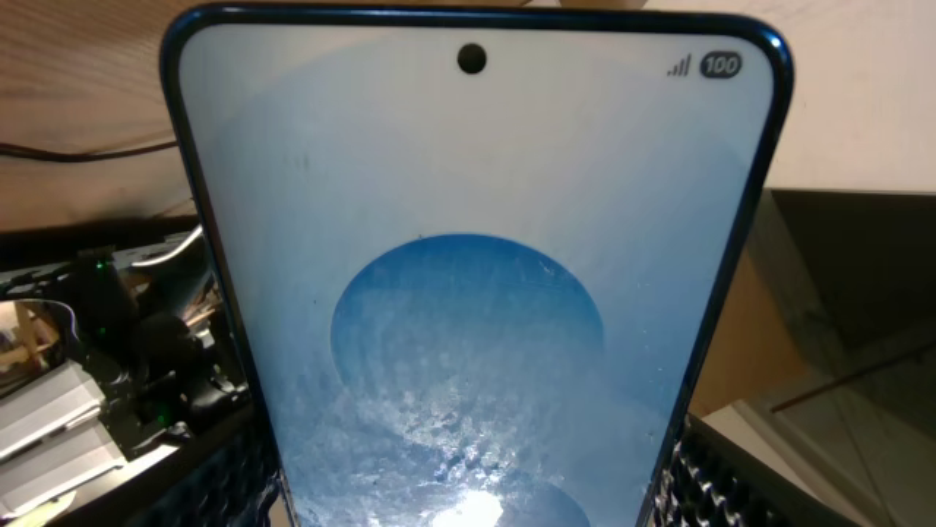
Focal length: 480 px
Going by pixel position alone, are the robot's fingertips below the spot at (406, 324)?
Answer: Yes.
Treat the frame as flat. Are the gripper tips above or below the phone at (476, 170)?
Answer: Below.
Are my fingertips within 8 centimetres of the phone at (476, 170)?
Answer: Yes.
